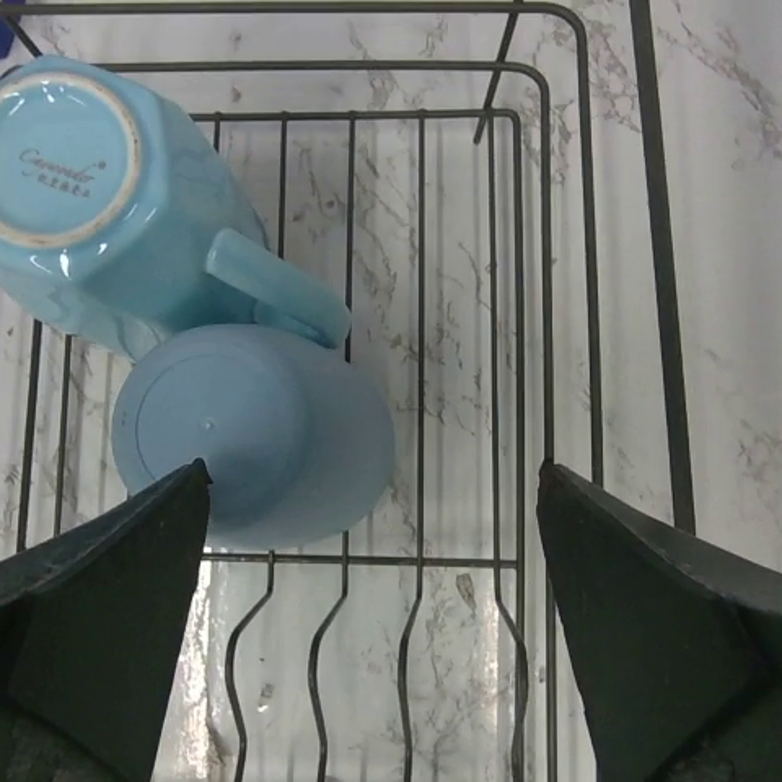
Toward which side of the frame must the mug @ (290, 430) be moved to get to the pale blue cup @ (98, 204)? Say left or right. left
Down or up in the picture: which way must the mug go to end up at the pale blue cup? up
